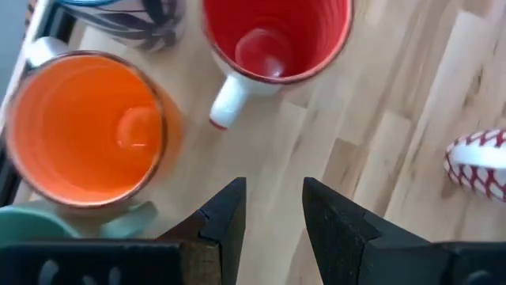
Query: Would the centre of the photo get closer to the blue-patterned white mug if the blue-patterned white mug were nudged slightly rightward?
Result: yes
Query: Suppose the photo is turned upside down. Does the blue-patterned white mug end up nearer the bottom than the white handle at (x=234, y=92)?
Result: yes
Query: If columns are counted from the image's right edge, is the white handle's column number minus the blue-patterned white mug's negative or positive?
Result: negative
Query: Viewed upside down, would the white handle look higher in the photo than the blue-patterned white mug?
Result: yes
